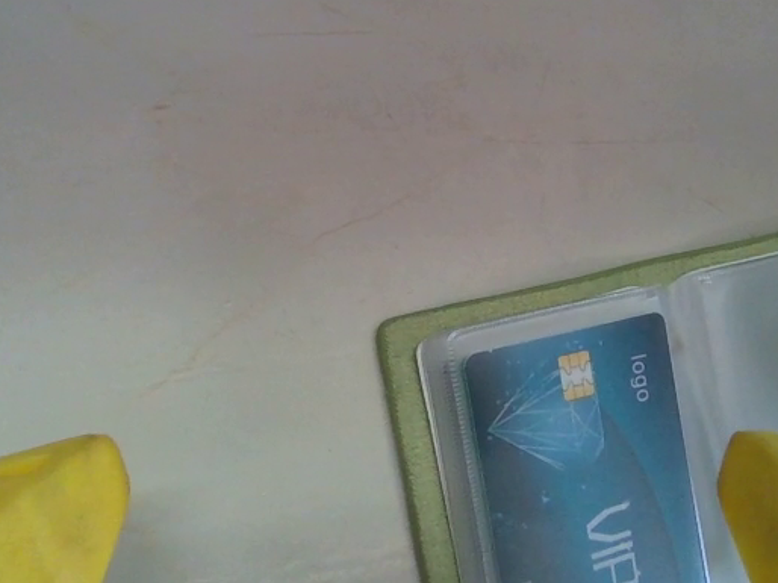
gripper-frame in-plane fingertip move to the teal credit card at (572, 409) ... Right: 3.8 cm; down: 2.9 cm.
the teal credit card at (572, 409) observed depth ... 14.7 cm.
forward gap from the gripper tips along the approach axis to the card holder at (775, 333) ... 7.9 cm.
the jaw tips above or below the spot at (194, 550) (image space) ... Above.
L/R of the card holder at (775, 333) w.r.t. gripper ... Right.
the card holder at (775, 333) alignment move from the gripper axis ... Right: 10.7 cm; down: 2.9 cm.
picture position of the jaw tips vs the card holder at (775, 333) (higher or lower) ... Lower.
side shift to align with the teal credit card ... Right: 3.8 cm.
